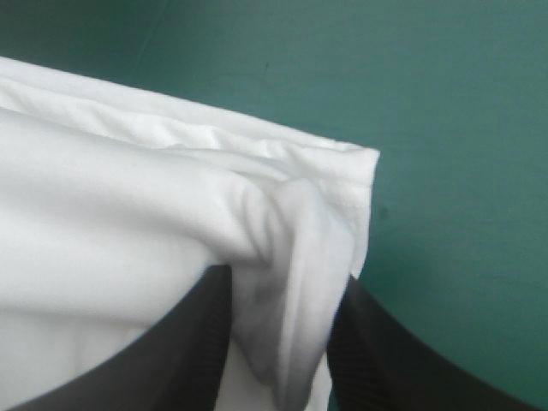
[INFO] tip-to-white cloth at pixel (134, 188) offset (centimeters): 4.2 left, 2.9 up and 1.2 forward
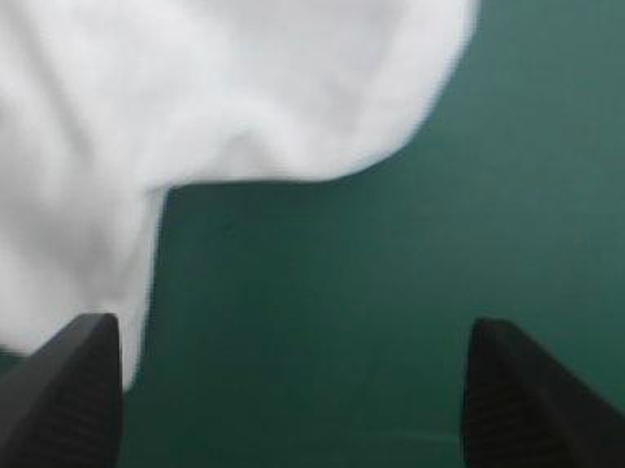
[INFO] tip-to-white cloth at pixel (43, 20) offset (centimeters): 6.0 left, 3.7 up and 8.9 forward
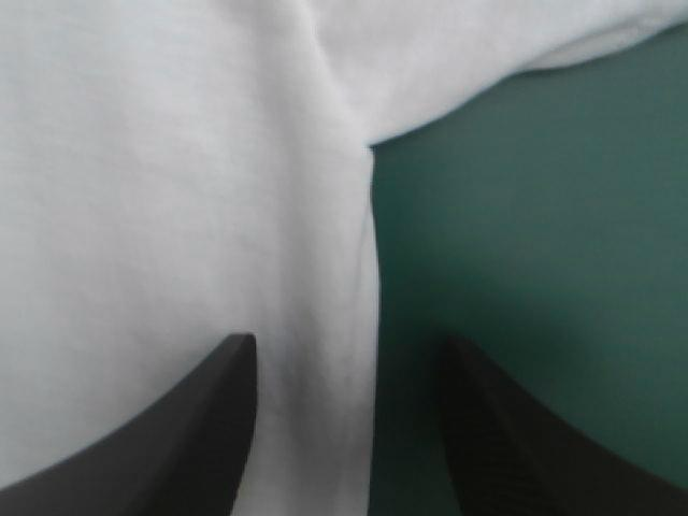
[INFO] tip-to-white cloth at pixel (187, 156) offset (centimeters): 3.7 left, 4.7 up and 1.6 forward
